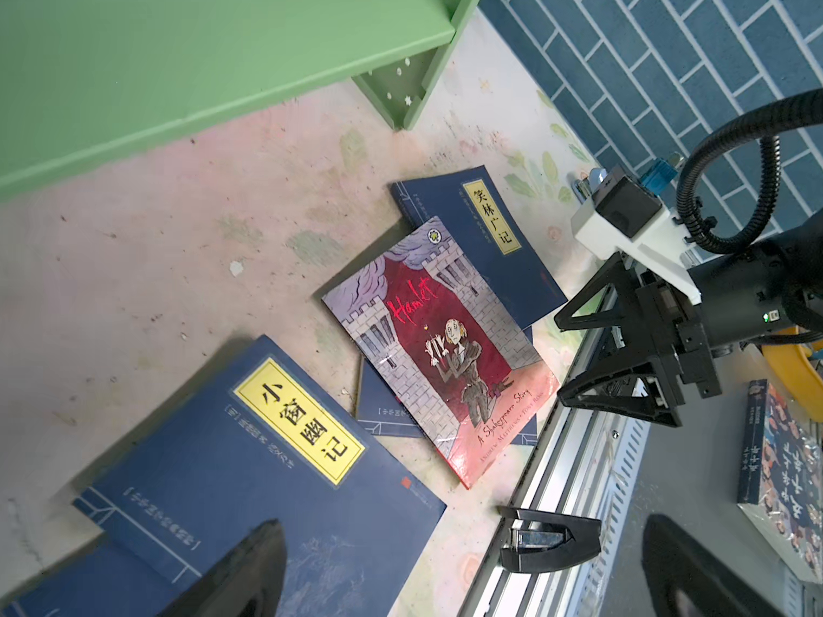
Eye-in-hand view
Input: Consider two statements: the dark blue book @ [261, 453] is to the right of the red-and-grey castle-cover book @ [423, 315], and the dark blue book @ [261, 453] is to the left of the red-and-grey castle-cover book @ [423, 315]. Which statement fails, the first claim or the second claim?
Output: The first claim
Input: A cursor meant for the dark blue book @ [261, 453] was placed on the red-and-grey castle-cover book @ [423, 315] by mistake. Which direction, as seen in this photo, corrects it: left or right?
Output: Left
